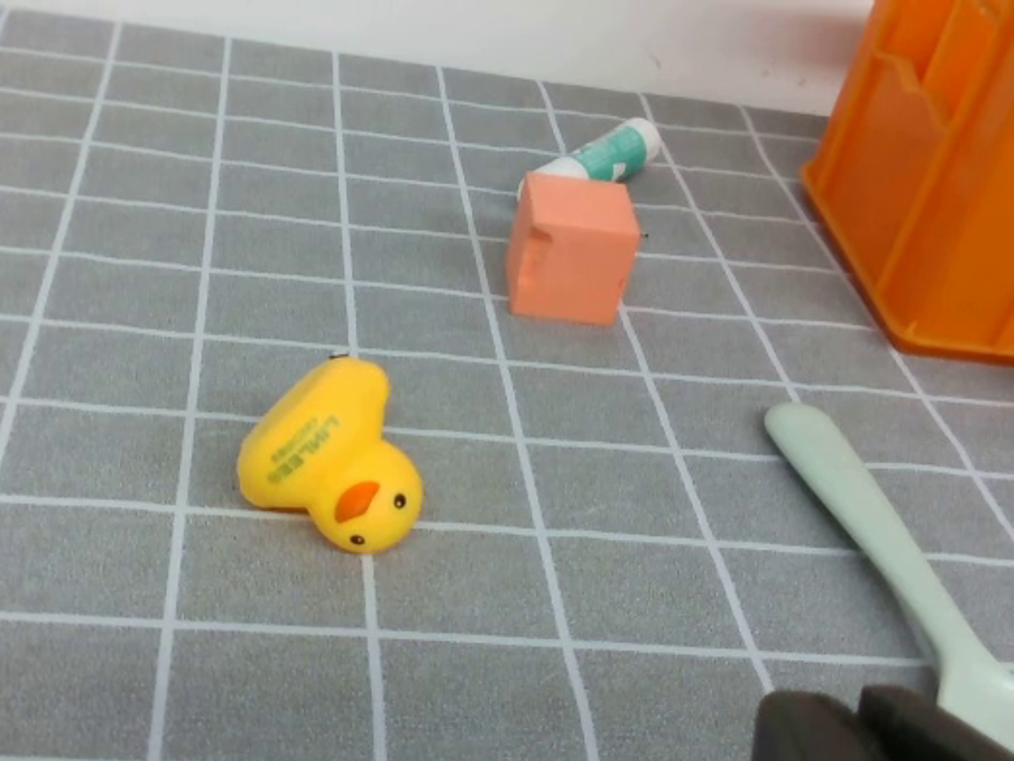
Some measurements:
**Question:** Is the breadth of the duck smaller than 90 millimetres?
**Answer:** Yes

